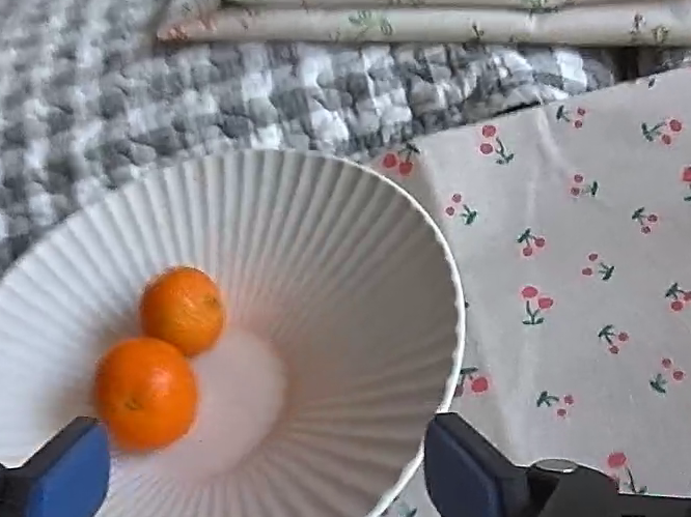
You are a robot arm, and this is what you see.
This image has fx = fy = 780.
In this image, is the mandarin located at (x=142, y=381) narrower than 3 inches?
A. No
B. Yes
B.
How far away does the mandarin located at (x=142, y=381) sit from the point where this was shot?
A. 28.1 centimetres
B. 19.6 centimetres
A.
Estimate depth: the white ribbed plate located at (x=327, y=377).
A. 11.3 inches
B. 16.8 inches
A.
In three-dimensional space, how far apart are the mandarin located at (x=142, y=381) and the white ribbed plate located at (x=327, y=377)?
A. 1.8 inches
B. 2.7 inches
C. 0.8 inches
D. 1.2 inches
B.
